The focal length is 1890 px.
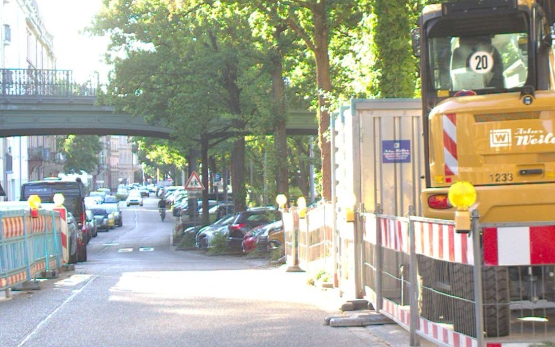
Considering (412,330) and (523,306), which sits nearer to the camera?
(523,306)

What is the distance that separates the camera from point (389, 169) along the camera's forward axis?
68.6 feet

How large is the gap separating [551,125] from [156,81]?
51544 millimetres

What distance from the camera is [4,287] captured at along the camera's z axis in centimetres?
2201

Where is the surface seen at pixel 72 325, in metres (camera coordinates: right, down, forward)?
(-1.94, 1.43, 17.79)

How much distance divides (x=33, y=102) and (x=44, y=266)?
178 ft

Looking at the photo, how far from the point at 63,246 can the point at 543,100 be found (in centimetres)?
1564

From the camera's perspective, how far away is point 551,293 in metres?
15.5

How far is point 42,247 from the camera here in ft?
84.5

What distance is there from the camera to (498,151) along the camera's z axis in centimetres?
1565

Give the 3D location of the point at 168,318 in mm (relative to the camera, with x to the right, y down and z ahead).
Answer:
(-1087, 1438, 18862)

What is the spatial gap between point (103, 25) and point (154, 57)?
7.90m

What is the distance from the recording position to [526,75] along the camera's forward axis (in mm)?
15919

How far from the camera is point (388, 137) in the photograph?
68.6 feet

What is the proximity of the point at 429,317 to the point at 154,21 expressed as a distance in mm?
45897

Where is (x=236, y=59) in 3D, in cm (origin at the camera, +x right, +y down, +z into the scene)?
(-123, -341, 5656)

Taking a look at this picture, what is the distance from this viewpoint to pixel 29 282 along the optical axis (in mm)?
23969

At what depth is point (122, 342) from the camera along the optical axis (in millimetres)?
15855

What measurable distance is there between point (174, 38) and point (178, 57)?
716 cm
